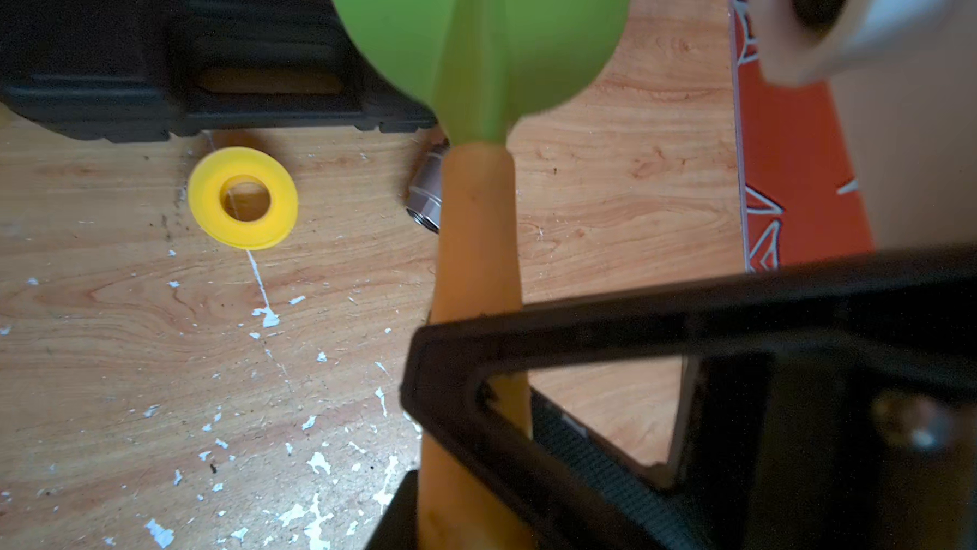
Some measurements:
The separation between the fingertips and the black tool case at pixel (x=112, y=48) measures 0.23 meters.
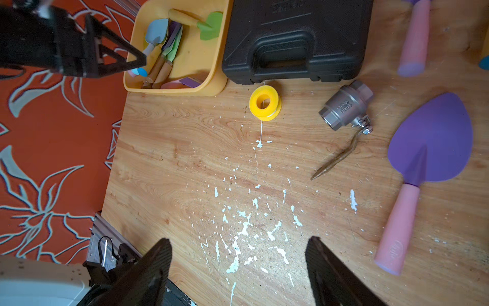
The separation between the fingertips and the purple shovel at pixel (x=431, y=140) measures 0.28 meters.
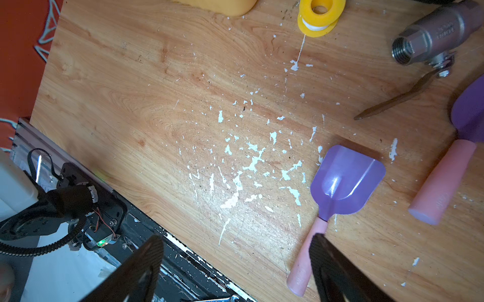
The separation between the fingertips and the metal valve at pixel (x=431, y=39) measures 0.28 meters.
